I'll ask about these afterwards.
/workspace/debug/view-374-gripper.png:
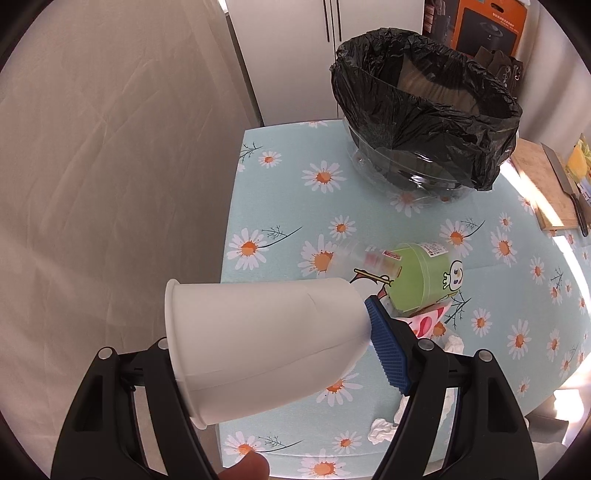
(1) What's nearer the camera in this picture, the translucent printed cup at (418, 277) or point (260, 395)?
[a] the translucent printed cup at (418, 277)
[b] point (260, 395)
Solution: b
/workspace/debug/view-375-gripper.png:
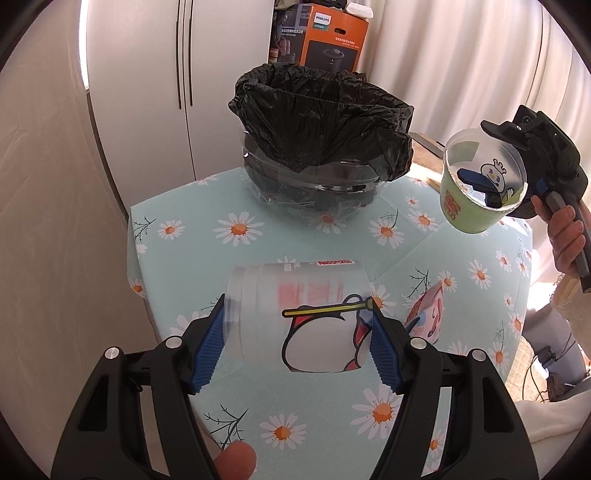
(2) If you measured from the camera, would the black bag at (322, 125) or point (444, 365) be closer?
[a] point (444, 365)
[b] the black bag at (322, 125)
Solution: a
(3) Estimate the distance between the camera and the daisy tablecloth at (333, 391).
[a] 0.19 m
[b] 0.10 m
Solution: a
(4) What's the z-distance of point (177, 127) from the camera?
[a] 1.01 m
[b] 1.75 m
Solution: a
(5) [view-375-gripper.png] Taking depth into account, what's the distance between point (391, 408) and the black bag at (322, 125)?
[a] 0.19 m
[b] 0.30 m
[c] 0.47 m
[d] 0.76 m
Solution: b
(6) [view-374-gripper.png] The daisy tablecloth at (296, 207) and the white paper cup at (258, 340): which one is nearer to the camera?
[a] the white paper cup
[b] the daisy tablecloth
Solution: a
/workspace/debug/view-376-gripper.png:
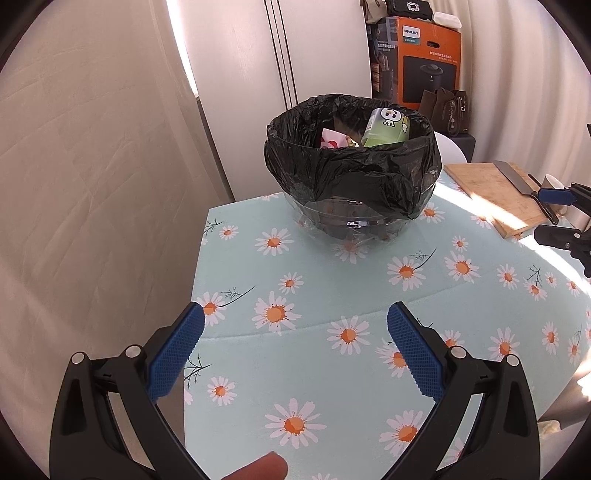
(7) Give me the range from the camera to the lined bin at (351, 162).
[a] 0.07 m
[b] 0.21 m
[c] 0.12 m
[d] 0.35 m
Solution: b
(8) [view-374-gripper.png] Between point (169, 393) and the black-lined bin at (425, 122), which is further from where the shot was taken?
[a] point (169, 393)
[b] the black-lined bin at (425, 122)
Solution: b
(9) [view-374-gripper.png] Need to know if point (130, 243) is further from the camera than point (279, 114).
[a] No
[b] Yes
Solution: a
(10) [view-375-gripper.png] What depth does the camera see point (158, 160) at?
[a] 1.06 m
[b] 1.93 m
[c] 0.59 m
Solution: a
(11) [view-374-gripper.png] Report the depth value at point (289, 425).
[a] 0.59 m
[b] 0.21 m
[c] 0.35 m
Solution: b
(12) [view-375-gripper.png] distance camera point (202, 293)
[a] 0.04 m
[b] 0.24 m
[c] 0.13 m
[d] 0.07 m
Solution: b
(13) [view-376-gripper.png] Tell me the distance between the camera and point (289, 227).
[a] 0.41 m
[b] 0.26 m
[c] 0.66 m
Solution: a
